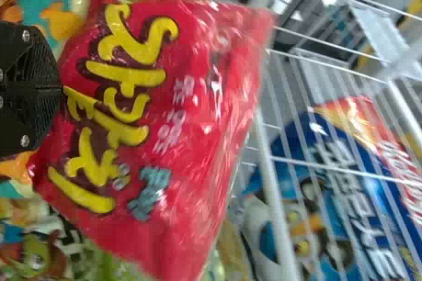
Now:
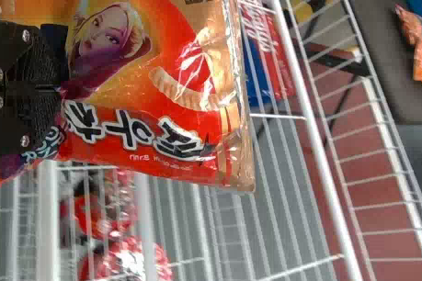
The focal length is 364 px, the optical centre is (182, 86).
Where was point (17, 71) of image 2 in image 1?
on the gripper
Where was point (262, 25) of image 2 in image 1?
out of view
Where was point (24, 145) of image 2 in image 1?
on the gripper
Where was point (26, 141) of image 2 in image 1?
on the gripper
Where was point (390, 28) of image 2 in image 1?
out of view
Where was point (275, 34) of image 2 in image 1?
out of view
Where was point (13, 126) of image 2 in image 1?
on the gripper
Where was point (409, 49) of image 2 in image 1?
out of view
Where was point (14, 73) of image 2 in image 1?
on the gripper
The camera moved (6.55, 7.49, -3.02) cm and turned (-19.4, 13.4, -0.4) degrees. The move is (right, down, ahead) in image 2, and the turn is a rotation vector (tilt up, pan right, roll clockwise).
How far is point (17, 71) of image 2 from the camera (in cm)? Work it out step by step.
Match in image 1: it moves with the camera, so can't triangulate
Depth by eye ~ 14.9 cm
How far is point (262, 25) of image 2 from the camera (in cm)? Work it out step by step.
Match in image 1: out of view, so can't triangulate
Depth by eye ~ 51.2 cm
